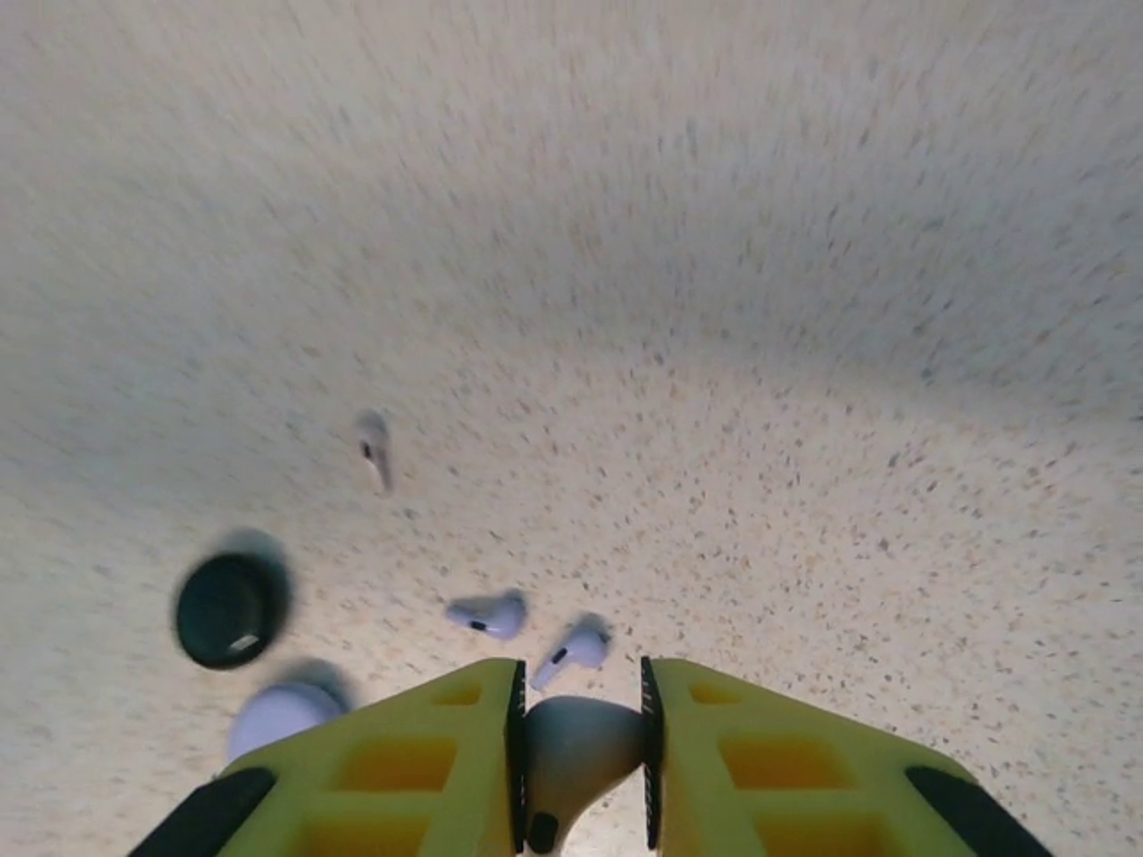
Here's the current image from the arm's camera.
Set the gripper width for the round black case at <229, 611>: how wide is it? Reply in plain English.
That'd be about 4.5cm.
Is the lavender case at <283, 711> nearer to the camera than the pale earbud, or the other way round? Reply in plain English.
The pale earbud is the nearer one.
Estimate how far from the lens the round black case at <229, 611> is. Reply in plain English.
That's 28.5cm.
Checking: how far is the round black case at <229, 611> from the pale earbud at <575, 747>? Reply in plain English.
Around 24.5cm, point to point.
